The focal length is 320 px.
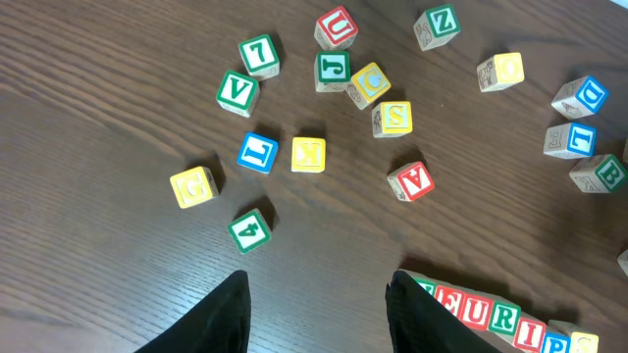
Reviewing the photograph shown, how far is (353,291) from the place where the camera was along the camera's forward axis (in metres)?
0.324

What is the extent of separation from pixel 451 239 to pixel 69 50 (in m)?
0.426

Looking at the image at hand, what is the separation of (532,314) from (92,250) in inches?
17.94

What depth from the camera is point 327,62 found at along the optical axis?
29.8cm

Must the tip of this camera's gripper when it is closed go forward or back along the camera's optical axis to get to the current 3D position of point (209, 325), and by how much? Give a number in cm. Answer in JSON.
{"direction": "back", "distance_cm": 3.2}

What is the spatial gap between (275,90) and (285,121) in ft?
0.106

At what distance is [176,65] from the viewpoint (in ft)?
1.026

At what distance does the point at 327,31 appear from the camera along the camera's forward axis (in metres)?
0.299

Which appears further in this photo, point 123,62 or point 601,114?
point 601,114

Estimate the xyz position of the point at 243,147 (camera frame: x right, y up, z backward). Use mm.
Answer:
(-65, 26, -287)

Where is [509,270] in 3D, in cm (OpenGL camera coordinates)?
(20.9, -10.1, -34.2)

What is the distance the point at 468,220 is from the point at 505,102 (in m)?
0.137

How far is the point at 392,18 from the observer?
33.8 cm

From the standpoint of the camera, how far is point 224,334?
7.2 centimetres

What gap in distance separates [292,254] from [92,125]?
9.04 inches

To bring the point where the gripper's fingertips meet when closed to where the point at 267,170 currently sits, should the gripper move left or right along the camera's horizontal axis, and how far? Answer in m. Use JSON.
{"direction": "left", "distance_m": 0.043}

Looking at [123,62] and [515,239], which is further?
[515,239]

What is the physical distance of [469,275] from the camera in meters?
0.337

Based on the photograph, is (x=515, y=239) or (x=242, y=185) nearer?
(x=242, y=185)

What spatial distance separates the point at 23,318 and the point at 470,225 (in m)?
0.443

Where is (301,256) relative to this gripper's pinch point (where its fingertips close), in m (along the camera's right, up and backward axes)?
(-0.014, -0.046, -0.224)

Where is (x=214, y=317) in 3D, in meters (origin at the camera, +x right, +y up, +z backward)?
(-0.021, -0.029, -0.066)

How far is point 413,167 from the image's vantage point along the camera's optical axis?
30.4 centimetres

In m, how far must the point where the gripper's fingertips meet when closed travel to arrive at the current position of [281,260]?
0.230

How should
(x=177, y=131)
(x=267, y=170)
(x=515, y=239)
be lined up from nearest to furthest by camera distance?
(x=267, y=170), (x=177, y=131), (x=515, y=239)

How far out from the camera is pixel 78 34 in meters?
0.304

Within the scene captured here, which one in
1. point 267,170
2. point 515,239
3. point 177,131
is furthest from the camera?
point 515,239
